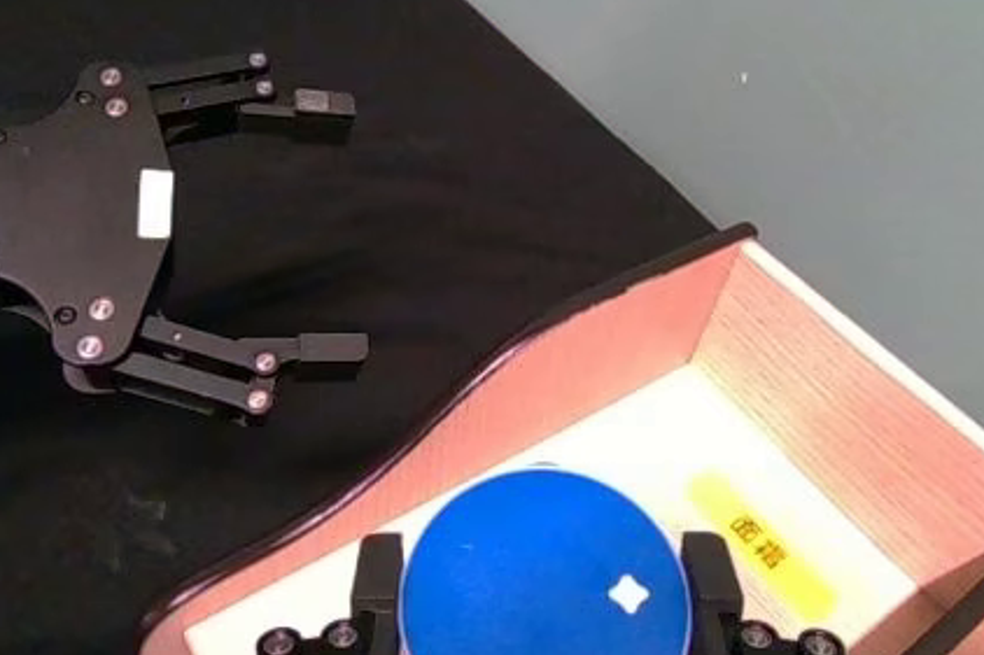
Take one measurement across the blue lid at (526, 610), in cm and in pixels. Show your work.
Actual size ≈ 4.6 cm
Opposite edges: (402, 610), (689, 610)
Size in the image = 689 - 402 = 287 px
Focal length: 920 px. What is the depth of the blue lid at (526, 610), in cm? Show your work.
Depth = focal length × actual size / size in the image = 920 × 4.6 / 287 = 14.7 cm
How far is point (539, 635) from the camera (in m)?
0.146
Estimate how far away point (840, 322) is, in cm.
25.1
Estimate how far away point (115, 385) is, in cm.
23.3
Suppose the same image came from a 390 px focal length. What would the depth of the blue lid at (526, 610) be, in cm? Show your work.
Depth = focal length × actual size / size in the image = 390 × 4.6 / 287 = 6.3 cm
